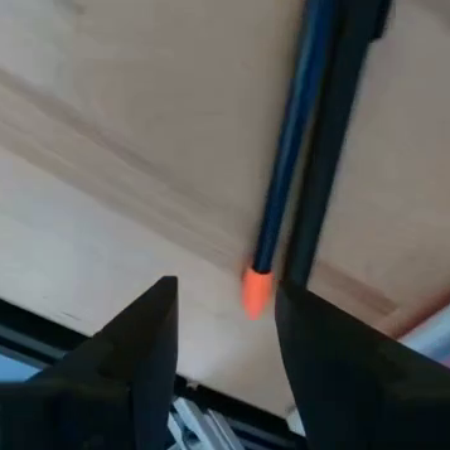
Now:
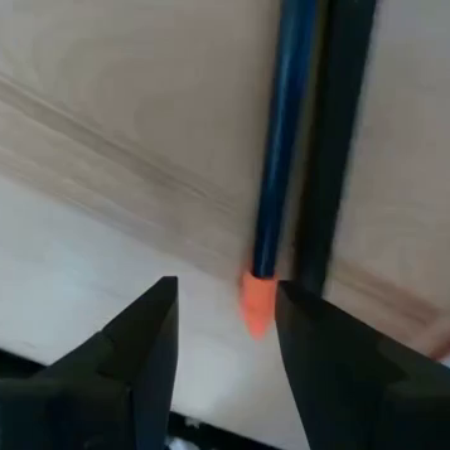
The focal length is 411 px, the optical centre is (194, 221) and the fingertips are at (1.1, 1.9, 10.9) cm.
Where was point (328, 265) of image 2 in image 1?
[312, 265]
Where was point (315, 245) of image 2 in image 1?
[302, 249]
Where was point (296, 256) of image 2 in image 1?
[287, 257]
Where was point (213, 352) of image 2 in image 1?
[213, 327]
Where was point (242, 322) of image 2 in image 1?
[242, 306]
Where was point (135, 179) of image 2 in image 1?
[158, 187]
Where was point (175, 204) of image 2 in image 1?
[191, 209]
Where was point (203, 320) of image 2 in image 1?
[205, 301]
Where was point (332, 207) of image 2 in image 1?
[317, 222]
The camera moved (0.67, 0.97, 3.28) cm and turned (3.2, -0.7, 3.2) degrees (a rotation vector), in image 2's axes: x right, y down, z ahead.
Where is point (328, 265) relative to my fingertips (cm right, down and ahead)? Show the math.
In image 1: (312, 265)
Lens distortion: small
Corrected for the turn = (312, 265) rotated by (-3.2, 0.7, -3.2) degrees = (321, 282)
Parallax in y = 282 - 265 = 17 px
Pixels from centre = 282 - 221 = 61 px
Depth = (focal length * move down - pixels from centre * move ahead) / parallax = (411 * 0.97 - 61 * 3.28) / 17 = (398.67 - 200.08) / 17 = 198.59 / 17 = 11.7 cm
Right of the camera = (x - centre x) * depth / focal length = (328 - 194) * 11.7 / 411 = 3.8 cm
Down from the camera = (y - centre y) * depth / focal length = (265 - 221) * 11.7 / 411 = 1.3 cm
Offset = (right, down, depth) - fingertips = (3.8, 1.3, 11.7) - (1.1, 1.9, 10.9) = (2.7, -0.6, 0.8) cm
If I closed now, would that point be between the fingertips? maybe
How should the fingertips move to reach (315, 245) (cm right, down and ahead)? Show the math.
In image 1: (302, 249)
Lens distortion: small
Corrected for the turn = (302, 249) rotated by (-3.2, 0.7, -3.2) degrees = (310, 266)
Parallax in y = 266 - 245 = 21 px
Pixels from centre = 266 - 221 = 45 px
Depth = (focal length * move down - pixels from centre * move ahead) / parallax = (411 * 0.97 - 45 * 3.28) / 21 = (398.67 - 147.6) / 21 = 251.07 / 21 = 12.0 cm
Right of the camera = (x - centre x) * depth / focal length = (315 - 194) * 12.0 / 411 = 3.5 cm
Down from the camera = (y - centre y) * depth / focal length = (245 - 221) * 12.0 / 411 = 0.7 cm
Offset = (right, down, depth) - fingertips = (3.5, 0.7, 12.0) - (1.1, 1.9, 10.9) = (2.4, -1.2, 1.1) cm
If I closed now, would that point be between the fingertips? maybe
